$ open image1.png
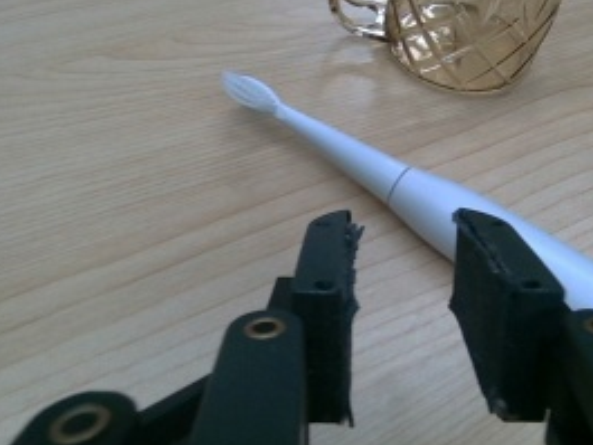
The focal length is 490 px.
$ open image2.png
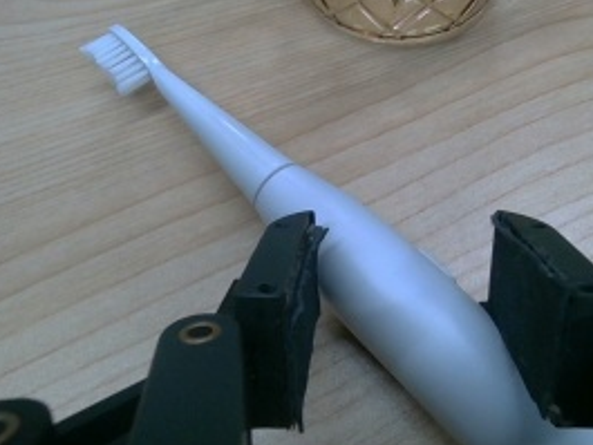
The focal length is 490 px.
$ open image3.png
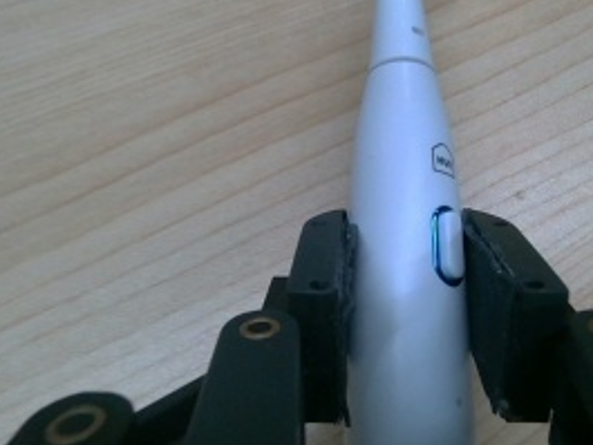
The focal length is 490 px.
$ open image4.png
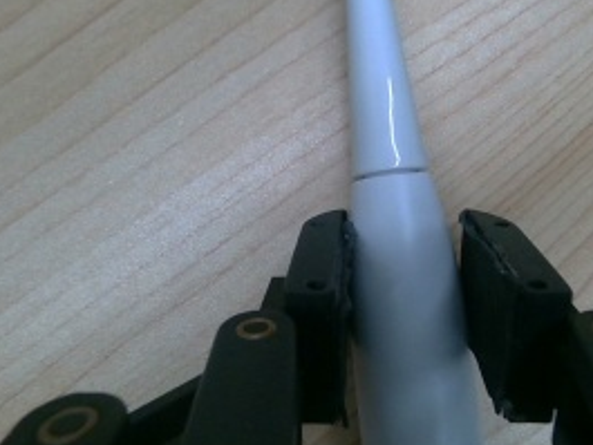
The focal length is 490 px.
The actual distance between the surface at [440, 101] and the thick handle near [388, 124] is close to 3 centimeters.
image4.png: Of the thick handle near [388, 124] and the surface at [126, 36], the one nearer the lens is the thick handle near [388, 124].
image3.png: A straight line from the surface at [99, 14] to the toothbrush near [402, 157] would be 13 centimeters long.
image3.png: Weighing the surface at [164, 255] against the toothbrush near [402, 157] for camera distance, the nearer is the toothbrush near [402, 157].
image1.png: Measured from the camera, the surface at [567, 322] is 7 centimeters away.
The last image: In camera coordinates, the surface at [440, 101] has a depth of 11 centimeters.
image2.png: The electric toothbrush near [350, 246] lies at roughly 9 centimeters from the camera.
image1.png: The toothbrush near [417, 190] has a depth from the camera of 16 centimeters.
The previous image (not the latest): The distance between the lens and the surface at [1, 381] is 13 centimeters.
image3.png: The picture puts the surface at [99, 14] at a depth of 17 centimeters.
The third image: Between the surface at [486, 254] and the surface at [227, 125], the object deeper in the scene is the surface at [227, 125].
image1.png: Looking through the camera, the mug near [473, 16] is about 18 centimeters away.
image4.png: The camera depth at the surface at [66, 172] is 12 centimeters.
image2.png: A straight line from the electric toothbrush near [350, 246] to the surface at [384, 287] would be 1 centimeter long.
